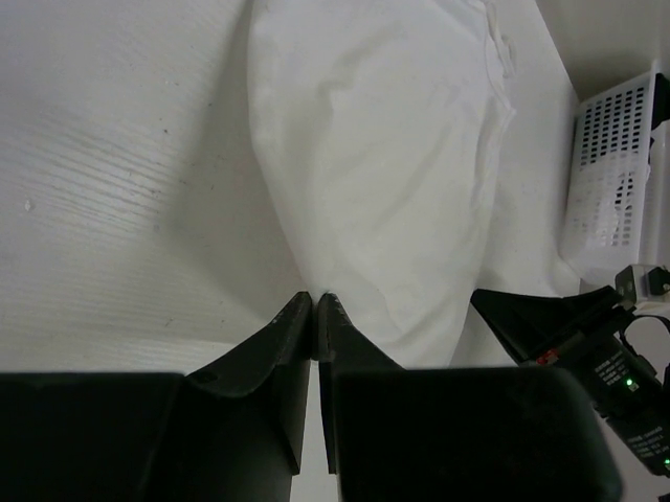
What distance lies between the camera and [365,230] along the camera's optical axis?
0.296 m

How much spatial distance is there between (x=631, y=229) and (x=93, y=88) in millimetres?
650

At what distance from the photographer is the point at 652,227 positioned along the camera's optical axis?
741 millimetres

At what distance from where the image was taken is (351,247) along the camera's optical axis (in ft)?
0.935

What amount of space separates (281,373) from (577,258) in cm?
67.0

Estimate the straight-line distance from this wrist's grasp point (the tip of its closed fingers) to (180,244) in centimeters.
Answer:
8.5

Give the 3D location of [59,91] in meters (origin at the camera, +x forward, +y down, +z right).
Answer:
(0.159, -0.065, -0.106)

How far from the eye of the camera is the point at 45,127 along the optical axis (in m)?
0.157

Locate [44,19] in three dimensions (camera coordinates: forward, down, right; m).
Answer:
(0.155, -0.091, -0.108)

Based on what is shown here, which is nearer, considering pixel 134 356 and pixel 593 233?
pixel 134 356

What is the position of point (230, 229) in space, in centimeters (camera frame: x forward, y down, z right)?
(21.8, -1.5, -5.1)

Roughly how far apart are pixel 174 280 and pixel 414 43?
0.881 ft

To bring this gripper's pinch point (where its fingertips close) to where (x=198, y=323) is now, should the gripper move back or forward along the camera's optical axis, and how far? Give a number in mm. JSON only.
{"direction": "forward", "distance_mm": 57}

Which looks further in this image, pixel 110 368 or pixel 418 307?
pixel 418 307

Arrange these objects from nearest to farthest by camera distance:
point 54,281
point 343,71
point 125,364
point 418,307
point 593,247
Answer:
1. point 54,281
2. point 125,364
3. point 343,71
4. point 418,307
5. point 593,247

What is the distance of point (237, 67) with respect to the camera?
0.216 m

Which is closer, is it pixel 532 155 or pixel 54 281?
pixel 54 281

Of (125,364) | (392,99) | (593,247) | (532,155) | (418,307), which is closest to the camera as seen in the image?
(125,364)

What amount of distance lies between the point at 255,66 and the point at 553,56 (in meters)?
0.548

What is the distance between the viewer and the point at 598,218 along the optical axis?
59.8 centimetres

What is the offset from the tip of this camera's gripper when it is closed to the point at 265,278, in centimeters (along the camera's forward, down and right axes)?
(8.5, -0.4, -3.1)

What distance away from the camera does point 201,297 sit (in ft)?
0.679

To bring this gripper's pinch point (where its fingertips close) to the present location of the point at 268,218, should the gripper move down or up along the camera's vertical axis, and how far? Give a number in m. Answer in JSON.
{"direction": "up", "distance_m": 0.039}

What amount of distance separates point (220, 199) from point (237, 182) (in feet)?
0.046

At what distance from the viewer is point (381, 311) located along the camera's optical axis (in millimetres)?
311

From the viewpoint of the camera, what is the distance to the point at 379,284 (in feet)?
1.016

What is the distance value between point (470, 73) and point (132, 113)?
1.095 feet
